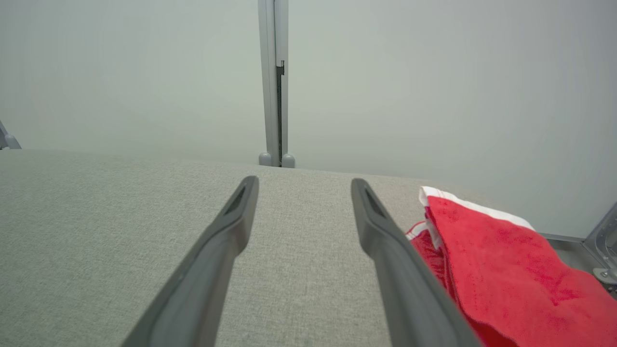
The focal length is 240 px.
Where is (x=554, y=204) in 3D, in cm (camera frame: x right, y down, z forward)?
(76.1, 10.5, 69.3)

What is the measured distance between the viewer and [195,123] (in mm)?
693

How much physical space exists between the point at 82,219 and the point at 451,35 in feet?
2.429

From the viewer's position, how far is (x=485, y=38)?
511 mm

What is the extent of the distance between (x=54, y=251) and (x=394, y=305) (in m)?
0.339

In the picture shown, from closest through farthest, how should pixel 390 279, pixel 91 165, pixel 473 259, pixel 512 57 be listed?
pixel 390 279, pixel 473 259, pixel 91 165, pixel 512 57

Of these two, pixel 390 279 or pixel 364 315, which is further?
pixel 364 315

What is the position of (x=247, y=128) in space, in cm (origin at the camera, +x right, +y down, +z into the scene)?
(-17.7, -12.3, 68.4)

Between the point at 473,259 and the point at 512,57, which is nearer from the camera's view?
the point at 473,259

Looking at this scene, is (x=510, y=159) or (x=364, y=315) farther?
(x=510, y=159)

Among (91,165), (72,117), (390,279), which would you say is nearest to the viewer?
(390,279)

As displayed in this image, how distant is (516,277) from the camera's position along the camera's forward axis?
171 mm

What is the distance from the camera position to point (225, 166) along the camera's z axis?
42.1 cm

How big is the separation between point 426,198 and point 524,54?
0.578 meters

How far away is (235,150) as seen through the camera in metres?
0.724

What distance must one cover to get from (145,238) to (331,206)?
226 mm

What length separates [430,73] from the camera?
0.561 metres

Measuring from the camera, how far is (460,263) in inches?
6.21

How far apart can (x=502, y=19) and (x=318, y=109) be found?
45.1cm

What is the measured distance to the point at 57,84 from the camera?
2.217ft

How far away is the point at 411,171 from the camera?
69.4cm

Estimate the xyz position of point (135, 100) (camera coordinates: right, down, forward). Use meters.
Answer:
(-0.506, -0.206, 0.677)

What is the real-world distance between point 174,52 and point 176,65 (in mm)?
32
